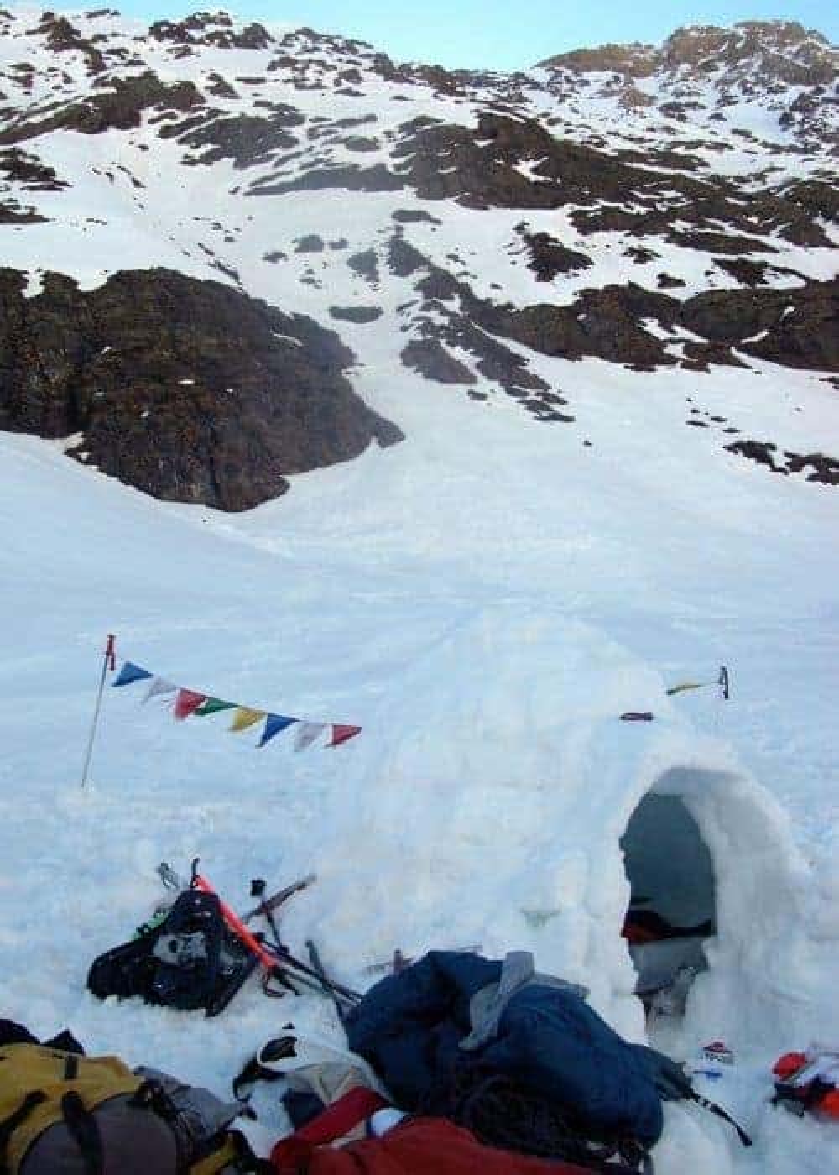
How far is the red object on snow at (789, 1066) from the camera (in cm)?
507.8
